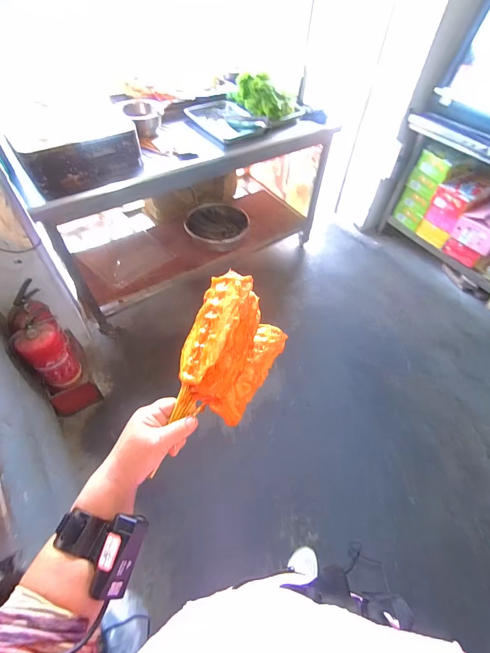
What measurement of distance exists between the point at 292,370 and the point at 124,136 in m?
1.220

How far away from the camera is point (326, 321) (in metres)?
1.862

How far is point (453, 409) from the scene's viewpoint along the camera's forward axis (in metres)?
1.523

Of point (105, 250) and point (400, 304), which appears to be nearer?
point (105, 250)

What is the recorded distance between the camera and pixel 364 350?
1762 mm

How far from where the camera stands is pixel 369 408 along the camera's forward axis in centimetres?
153.6

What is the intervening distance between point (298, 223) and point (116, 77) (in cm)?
125.9

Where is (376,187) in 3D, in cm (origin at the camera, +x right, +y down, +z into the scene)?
(90.8, -94.9, 213.7)

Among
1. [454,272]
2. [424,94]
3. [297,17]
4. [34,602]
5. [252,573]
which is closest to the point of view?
[34,602]

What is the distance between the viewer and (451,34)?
1.544 metres

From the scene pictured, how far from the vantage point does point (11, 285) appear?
1.215 m

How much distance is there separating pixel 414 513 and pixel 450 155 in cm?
186.3

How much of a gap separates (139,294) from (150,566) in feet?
3.943

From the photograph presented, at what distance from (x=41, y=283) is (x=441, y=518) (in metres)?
1.896

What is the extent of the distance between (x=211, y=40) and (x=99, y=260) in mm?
1226

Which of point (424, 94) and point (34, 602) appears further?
point (424, 94)

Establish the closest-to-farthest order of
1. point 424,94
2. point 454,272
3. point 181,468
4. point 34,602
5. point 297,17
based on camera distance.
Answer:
1. point 34,602
2. point 181,468
3. point 297,17
4. point 424,94
5. point 454,272

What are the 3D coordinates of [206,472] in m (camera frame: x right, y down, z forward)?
(-0.161, 0.622, 1.318)

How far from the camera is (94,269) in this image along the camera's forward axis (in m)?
1.639

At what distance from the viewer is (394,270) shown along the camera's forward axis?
6.859 ft

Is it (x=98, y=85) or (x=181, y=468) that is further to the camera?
(x=98, y=85)

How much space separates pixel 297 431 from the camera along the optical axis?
1.430 meters

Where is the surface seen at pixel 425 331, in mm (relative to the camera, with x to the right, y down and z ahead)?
(1080, 33, 1837)
